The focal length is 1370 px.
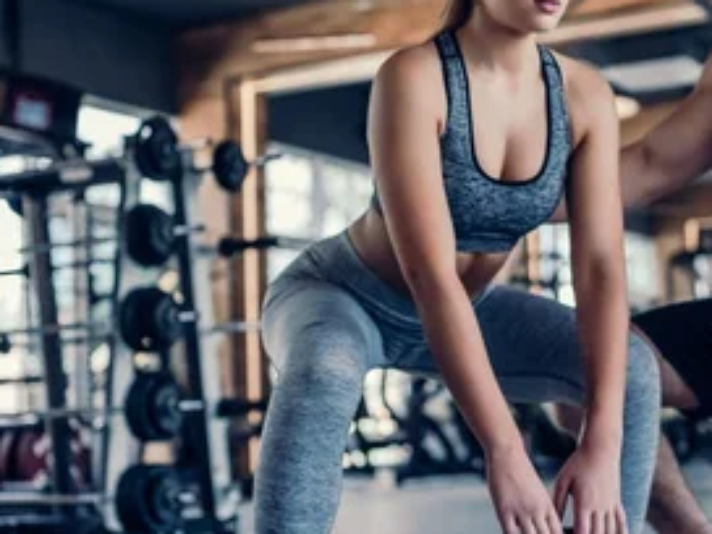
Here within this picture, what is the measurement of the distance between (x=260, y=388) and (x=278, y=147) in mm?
2372

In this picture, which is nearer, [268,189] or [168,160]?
[168,160]

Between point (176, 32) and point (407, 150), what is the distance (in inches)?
298

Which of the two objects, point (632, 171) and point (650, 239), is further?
point (650, 239)

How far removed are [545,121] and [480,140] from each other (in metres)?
0.10

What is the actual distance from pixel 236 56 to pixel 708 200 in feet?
26.1

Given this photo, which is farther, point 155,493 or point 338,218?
point 338,218

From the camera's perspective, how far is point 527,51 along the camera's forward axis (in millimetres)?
1779

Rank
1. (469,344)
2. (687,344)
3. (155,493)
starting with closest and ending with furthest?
1. (469,344)
2. (687,344)
3. (155,493)

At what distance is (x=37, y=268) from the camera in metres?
4.92

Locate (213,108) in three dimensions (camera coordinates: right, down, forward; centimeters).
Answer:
(-90, -100, 872)

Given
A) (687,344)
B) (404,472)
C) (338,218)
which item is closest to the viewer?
(687,344)

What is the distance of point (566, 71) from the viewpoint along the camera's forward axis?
1838mm

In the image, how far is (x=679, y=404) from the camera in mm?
2113

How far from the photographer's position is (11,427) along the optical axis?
5.40m

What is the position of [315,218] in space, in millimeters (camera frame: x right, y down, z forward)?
(-310, -375, 10656)

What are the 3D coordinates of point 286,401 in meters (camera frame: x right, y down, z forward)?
(-0.08, 0.17, 1.69)

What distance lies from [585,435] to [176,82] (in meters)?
7.60

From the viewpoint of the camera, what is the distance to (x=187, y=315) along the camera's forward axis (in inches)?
182

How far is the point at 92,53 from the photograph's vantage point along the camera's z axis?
8407mm

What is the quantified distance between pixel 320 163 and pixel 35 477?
5.63 meters

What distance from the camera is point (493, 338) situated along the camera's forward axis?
1885mm

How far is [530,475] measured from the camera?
1.55 m
